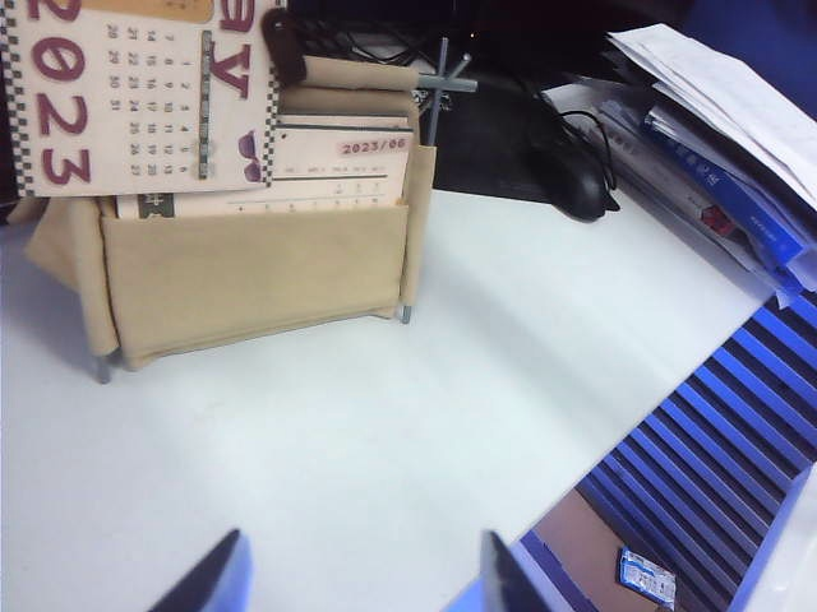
fingers to the calendar at [294, 194] how far
[A] 8.7 cm [B] 14.9 cm [C] 44.5 cm [D] 25.8 cm
[D]
Work out how much the end effector should move sideways and vertically to point at the page at [142, 89].
[A] 10.9 cm right / 4.1 cm up [B] 10.9 cm left / 4.1 cm up [C] 10.9 cm left / 4.1 cm down [D] 10.9 cm right / 4.1 cm down
[B]
How far is it, along the gripper's heading, from the fingertips to the page at [142, 89]?
[A] 9.9 cm [B] 19.3 cm
[B]
